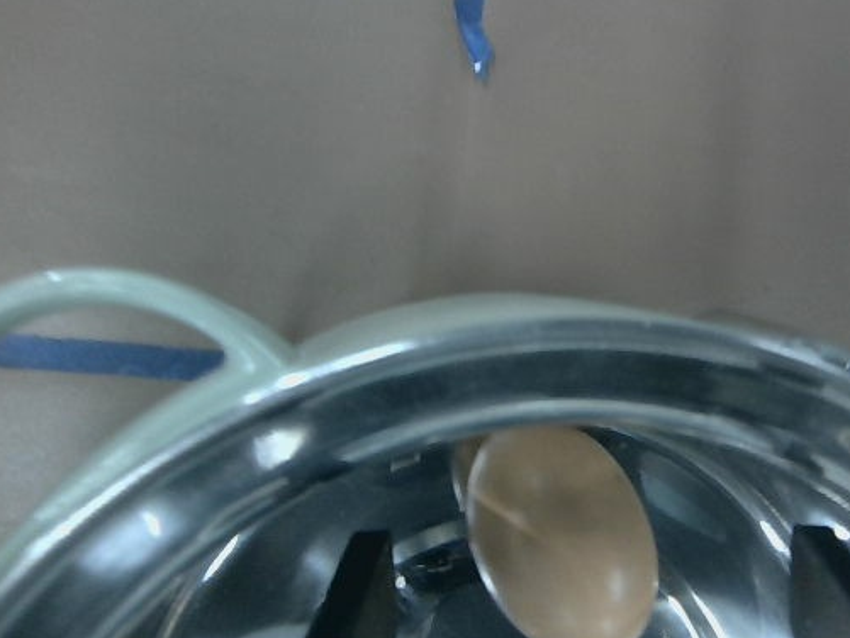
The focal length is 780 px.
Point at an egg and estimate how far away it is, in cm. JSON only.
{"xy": [562, 540], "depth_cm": 19.3}
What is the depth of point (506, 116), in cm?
27.3
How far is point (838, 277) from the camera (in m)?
0.29
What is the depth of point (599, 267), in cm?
27.6
